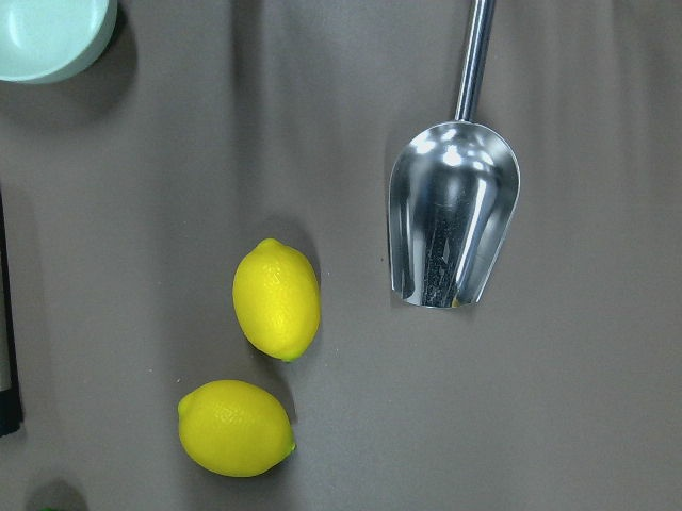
**Give me the range from the camera to the spot at pixel column 573, row 415. (in metres)**
Somewhere near 0.413 metres.

**How far away from the viewer does the spot at pixel column 623, row 87 sit, in metres?**
That's 0.404 metres.

**What's the depth of the metal scoop at column 453, row 212 in this frame, in metres?**
Roughly 0.377 metres from the viewpoint.

**Given 0.9 metres, is the spot at pixel column 232, row 377 nearer the camera than that?**
Yes.

